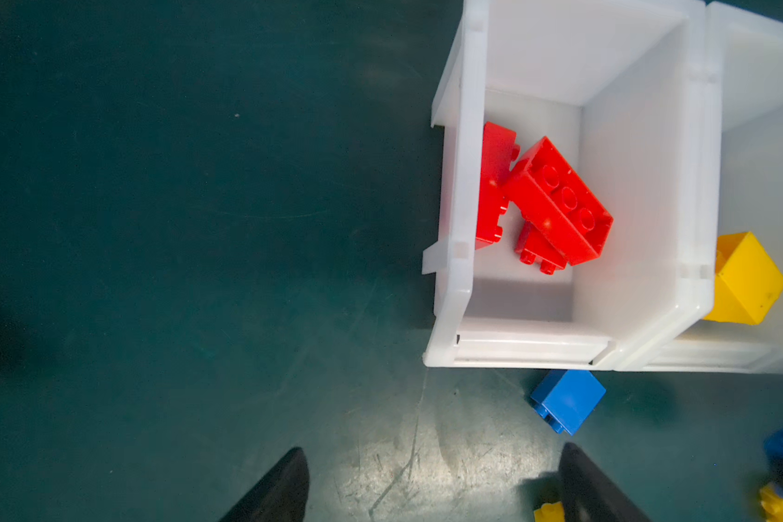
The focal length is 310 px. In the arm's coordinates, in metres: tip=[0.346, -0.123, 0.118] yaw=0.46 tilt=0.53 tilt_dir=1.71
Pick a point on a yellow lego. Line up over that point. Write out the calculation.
Yellow lego: pixel (750, 281)
Where the gripper would land: (398, 367)
Gap right in the image: about 0.189 m
Gap up in the image: about 0.052 m
Image right, in the arm's axes = (cos(yaw), sin(yaw)) = (cos(0.46), sin(0.46)) = (0.896, 0.444)
Image up, in the arm's axes = (-sin(yaw), cos(yaw)) = (-0.444, 0.896)
Move = gap right * image right + gap up * image up = 0.189 * (0.896, 0.444) + 0.052 * (-0.444, 0.896) = (0.146, 0.131) m
Target = tip + move = (0.346, -0.123) + (0.146, 0.131) = (0.492, 0.008) m
Distance to move = sqrt(0.146^2 + 0.131^2) = 0.196 m
Already lined up (within 0.02 m)? 0.196 >= 0.02, so no
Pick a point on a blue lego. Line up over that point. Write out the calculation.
Blue lego: pixel (568, 393)
Where the gripper would land: (398, 367)
Gap right in the image: about 0.112 m
Gap up in the image: about -0.017 m
Image right, in the arm's axes = (cos(yaw), sin(yaw)) = (cos(0.46), sin(0.46)) = (0.896, 0.444)
Image up, in the arm's axes = (-sin(yaw), cos(yaw)) = (-0.444, 0.896)
Move = gap right * image right + gap up * image up = 0.112 * (0.896, 0.444) + (-0.017) * (-0.444, 0.896) = (0.108, 0.034) m
Target = tip + move = (0.346, -0.123) + (0.108, 0.034) = (0.454, -0.089) m
Distance to move = sqrt(0.108^2 + 0.034^2) = 0.113 m
Already lined up (within 0.02 m)? 0.113 >= 0.02, so no
